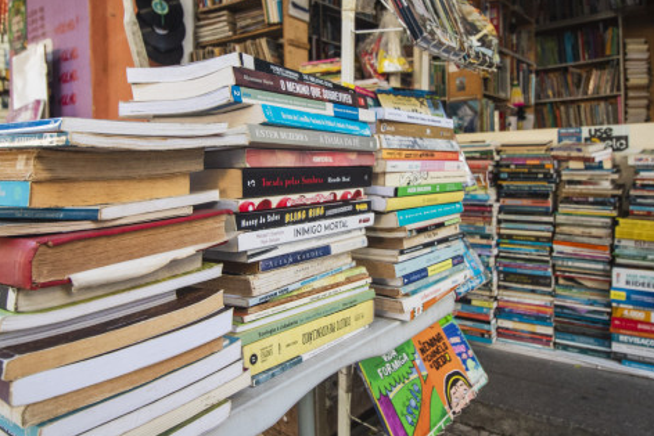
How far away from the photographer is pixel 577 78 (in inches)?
192

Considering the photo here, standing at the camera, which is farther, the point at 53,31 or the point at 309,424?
the point at 53,31

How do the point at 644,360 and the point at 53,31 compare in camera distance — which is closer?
the point at 644,360

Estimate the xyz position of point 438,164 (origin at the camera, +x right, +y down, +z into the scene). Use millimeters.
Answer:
(283, -139, 1185)

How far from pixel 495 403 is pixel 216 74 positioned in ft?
5.88

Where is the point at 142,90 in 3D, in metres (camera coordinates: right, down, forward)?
(-0.33, -0.23, 0.86)

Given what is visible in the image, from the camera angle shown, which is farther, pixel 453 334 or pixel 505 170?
pixel 505 170

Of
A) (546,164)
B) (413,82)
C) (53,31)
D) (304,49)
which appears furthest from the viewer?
(53,31)

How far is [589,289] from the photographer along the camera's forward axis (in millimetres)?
2277

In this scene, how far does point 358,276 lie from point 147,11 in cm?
278

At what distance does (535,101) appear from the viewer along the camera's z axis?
512 cm

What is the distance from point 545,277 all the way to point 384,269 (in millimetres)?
1665

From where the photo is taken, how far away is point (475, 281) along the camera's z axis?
137 cm

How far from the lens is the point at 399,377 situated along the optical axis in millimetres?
1157

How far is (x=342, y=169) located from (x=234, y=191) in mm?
258

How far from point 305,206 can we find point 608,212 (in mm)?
1893

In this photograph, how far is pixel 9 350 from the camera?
503 millimetres

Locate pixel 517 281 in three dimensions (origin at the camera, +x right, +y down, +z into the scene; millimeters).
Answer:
(982, 321, 2446)

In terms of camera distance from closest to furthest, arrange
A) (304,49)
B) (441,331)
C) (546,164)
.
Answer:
(441,331) < (546,164) < (304,49)

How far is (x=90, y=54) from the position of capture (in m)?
3.51

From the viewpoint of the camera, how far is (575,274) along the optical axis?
229 cm

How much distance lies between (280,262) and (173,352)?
0.79 ft

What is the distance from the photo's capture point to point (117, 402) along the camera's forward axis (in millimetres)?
557
